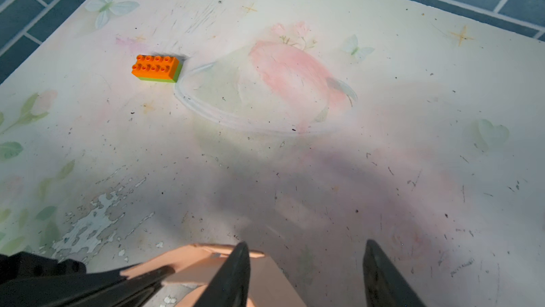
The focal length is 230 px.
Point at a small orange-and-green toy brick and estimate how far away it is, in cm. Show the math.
Position in the image: (153, 68)
Edges: (132, 66), (180, 70)
Span in the image = √((180 - 132)² + (70 - 66)²) = 48 px
True span ≈ 7.0 cm
Depth = focal length · true span / span in the image = 230 · 7.0 / 48 = 33.5 cm
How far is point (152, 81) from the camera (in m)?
0.364
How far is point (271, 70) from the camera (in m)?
0.345
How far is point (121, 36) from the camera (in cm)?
40.9
